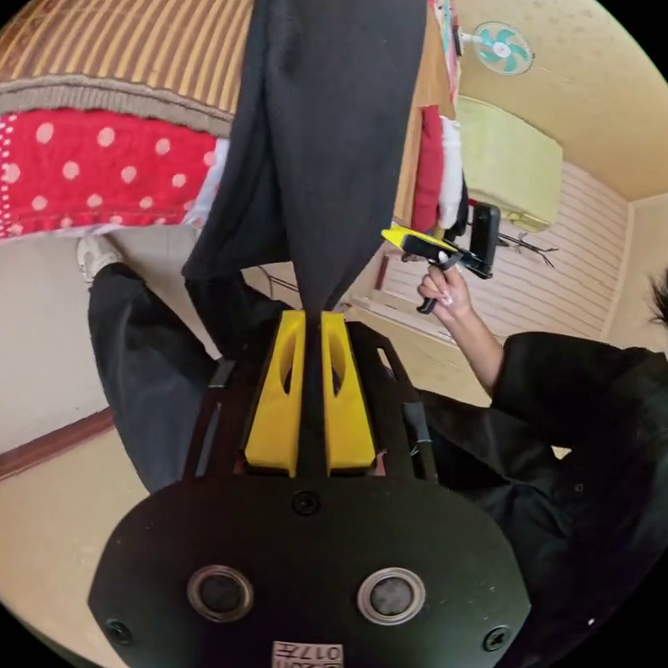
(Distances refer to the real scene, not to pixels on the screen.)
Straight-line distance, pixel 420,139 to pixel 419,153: 40mm.
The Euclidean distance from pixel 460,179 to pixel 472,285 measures 2162mm.
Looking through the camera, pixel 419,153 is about 484mm away.
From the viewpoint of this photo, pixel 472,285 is 2362mm away.
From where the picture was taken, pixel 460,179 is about 549mm away.
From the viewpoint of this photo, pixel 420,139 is 455mm away.
